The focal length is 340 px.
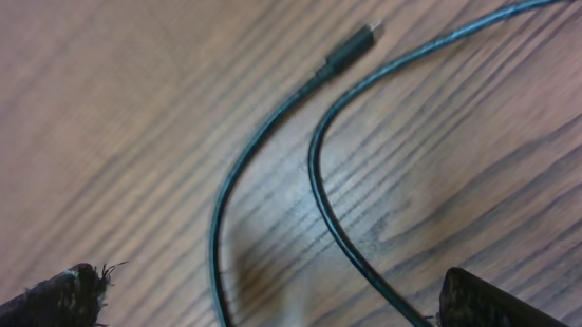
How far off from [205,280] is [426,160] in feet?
0.374

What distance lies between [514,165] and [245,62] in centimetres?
12.6

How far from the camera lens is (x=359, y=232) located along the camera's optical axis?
14.9 centimetres

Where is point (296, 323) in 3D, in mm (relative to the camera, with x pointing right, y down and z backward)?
(2, 70, -151)

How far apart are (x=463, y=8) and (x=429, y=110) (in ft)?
0.152

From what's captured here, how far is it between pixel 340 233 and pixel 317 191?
0.068 feet

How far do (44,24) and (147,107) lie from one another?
0.335ft

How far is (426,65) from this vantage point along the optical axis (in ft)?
0.491

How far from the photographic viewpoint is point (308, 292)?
151 mm

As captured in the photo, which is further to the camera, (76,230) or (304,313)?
(76,230)

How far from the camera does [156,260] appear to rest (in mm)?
171

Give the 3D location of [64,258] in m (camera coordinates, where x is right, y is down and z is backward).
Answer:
(-0.126, 0.053, -0.185)

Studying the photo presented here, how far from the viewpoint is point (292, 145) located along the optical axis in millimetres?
160

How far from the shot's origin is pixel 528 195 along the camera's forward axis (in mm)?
135

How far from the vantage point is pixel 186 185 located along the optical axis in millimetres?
172

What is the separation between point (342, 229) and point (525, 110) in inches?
3.42

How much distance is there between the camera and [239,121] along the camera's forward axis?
16.8 centimetres

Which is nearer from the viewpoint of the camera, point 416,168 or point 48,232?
point 416,168

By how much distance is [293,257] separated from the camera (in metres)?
0.154

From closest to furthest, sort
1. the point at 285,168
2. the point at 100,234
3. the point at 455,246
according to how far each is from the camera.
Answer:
the point at 455,246 → the point at 285,168 → the point at 100,234

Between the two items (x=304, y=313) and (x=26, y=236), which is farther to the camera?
(x=26, y=236)

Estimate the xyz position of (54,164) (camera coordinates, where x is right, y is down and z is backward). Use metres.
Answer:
(-0.139, 0.000, -0.195)

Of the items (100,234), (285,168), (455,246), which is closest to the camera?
(455,246)
